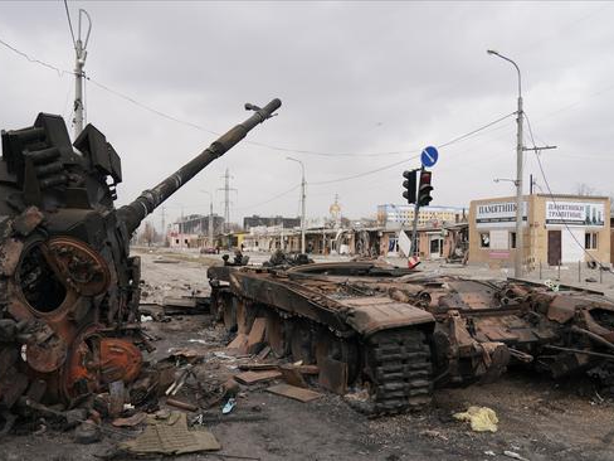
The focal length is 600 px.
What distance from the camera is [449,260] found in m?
40.4

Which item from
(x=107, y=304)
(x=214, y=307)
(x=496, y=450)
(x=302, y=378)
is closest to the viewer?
(x=496, y=450)

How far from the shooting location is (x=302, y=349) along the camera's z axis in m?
7.97

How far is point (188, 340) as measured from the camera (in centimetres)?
1086

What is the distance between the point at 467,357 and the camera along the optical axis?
5956mm

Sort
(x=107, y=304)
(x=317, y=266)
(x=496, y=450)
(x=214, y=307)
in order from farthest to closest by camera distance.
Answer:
1. (x=214, y=307)
2. (x=317, y=266)
3. (x=107, y=304)
4. (x=496, y=450)

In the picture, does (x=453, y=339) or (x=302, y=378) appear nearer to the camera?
(x=453, y=339)

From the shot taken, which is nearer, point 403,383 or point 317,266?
point 403,383

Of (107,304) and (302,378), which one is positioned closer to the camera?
(107,304)

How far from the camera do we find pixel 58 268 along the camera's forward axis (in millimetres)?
5442

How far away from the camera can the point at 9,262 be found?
16.6 ft

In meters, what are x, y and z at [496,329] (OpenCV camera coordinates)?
(2.10, 1.10, 6.76)

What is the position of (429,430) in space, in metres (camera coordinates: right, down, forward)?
(1.12, 1.82, 5.54)

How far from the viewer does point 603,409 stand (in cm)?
647

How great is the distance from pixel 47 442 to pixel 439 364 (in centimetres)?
366

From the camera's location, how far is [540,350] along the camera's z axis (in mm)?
6794

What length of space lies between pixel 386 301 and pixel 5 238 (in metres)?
3.71

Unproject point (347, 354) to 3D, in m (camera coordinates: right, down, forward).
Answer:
(0.44, 1.33, 6.49)

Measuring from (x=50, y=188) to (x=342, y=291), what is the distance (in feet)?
11.3

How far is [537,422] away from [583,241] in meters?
32.0

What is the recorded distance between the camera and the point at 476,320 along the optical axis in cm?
682

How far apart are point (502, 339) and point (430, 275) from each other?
2507 millimetres

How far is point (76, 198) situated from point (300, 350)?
3639mm
